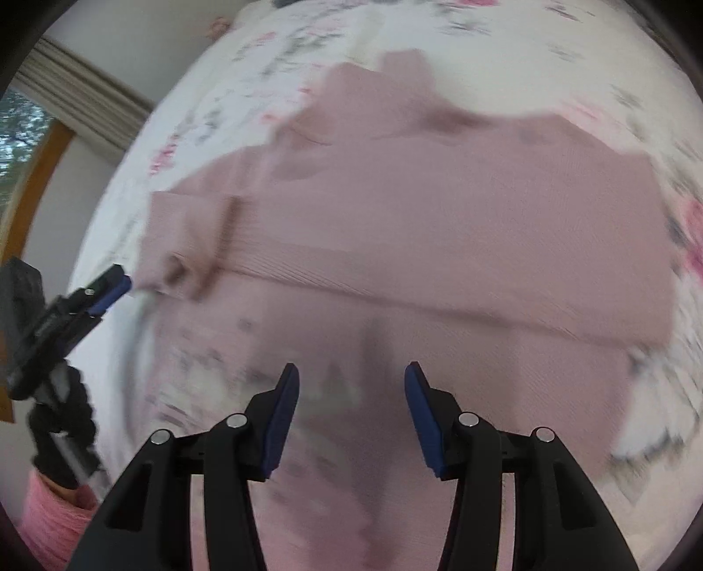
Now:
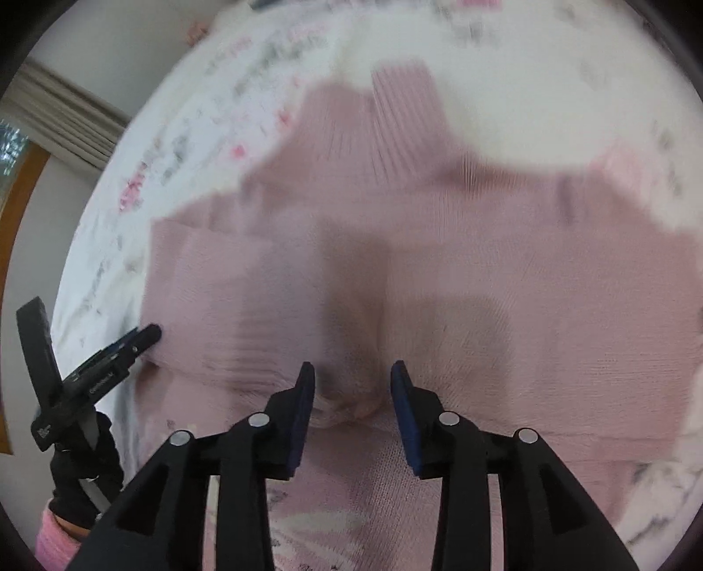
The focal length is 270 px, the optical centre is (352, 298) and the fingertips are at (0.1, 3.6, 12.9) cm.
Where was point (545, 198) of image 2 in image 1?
[519, 138]
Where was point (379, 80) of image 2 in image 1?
[388, 63]
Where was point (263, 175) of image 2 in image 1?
[290, 126]
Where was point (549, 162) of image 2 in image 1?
[525, 116]
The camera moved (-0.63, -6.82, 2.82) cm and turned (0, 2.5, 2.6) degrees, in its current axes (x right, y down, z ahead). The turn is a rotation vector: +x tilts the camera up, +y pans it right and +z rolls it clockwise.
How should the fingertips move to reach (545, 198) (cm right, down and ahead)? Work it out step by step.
In image 1: (519, 138)
Lens distortion: too large to triangulate
Depth ≈ 13.2 cm
Right of the camera ≈ 12.5 cm
Down from the camera ≈ -6.4 cm
From the fingertips = (right, down, depth) − fingertips = (12.5, -6.4, 13.2) − (0.1, 3.6, 12.9) = (12.4, -10.0, 0.3) cm
If I closed now, would that point be between the fingertips? no
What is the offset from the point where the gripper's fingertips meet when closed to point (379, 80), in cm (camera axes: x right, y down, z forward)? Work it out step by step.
In image 1: (388, 63)
Lens distortion: too large to triangulate
Depth ≈ 18.6 cm
Right of the camera ≈ 2.5 cm
Down from the camera ≈ -20.0 cm
From the fingertips = (right, down, depth) − fingertips = (2.5, -20.0, 18.6) − (0.1, 3.6, 12.9) = (2.4, -23.6, 5.7) cm
If I closed now, would that point be between the fingertips? no
